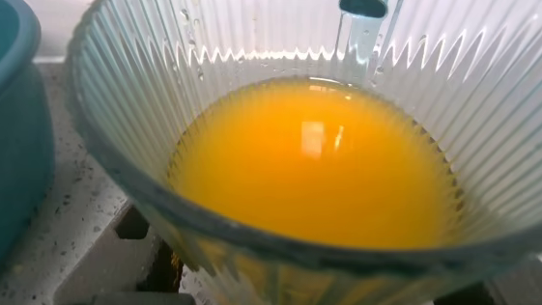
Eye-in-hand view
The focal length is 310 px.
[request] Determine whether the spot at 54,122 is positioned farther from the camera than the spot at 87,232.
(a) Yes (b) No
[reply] a
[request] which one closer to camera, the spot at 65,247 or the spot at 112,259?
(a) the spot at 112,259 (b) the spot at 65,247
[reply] a
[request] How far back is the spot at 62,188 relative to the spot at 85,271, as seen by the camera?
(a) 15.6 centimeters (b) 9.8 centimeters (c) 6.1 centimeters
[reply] b
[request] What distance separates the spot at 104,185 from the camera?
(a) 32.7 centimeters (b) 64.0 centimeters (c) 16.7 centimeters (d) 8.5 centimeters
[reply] c
